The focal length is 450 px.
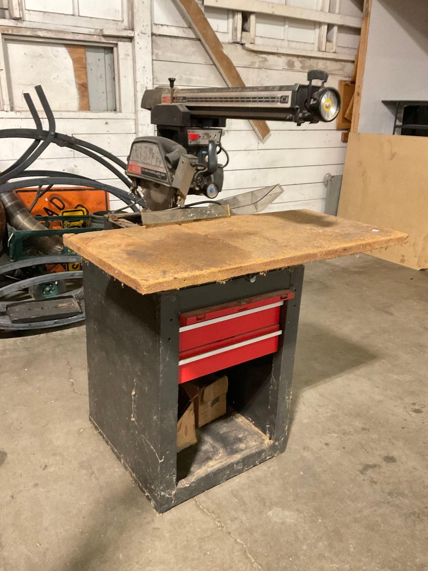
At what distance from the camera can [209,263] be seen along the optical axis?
3.70ft

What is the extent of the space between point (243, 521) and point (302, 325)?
4.67ft

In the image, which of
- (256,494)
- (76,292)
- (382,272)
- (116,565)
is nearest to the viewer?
(116,565)

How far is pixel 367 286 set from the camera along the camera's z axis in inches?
129

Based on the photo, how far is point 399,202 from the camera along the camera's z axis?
12.3 feet

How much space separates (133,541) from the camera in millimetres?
1297

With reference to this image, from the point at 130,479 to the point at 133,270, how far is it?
0.83m

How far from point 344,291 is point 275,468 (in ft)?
6.02

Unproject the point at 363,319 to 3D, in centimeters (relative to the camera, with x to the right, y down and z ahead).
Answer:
(92, 21, 276)

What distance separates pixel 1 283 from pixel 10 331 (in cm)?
44

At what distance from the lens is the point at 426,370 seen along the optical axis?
2.23 metres

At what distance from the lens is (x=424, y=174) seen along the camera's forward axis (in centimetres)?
351

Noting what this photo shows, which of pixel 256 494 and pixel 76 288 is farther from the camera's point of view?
pixel 76 288

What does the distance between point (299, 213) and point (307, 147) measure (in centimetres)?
257

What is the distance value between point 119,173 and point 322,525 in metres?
2.21

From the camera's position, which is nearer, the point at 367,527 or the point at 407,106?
the point at 367,527

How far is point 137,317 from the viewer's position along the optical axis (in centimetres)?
129

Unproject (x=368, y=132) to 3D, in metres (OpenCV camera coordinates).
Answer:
(1.43, -1.42, 4.16)

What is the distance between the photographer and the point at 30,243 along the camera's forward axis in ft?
8.51

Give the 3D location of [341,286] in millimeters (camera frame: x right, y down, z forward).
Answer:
(926, 6, 3260)

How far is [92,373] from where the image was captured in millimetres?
1650

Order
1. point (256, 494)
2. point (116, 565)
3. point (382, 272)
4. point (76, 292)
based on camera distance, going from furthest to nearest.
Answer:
point (382, 272)
point (76, 292)
point (256, 494)
point (116, 565)

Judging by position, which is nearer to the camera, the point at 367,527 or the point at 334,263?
the point at 367,527
